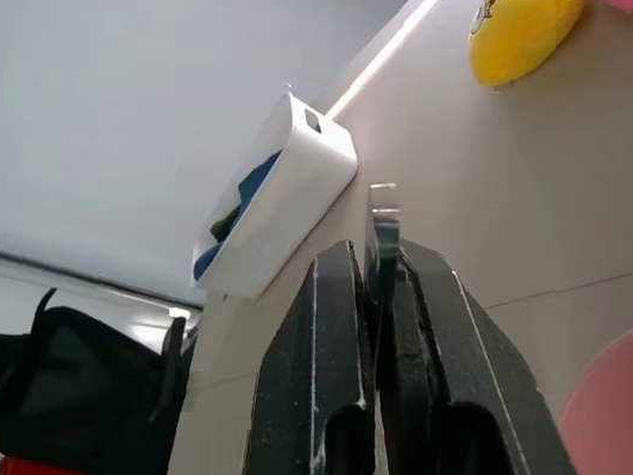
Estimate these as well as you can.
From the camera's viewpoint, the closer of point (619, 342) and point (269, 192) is point (619, 342).
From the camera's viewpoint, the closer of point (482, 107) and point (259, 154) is point (482, 107).
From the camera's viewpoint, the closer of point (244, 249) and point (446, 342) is point (446, 342).
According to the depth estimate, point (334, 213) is 51.7 centimeters from the camera.
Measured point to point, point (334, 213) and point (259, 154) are 12.9 centimeters apart.
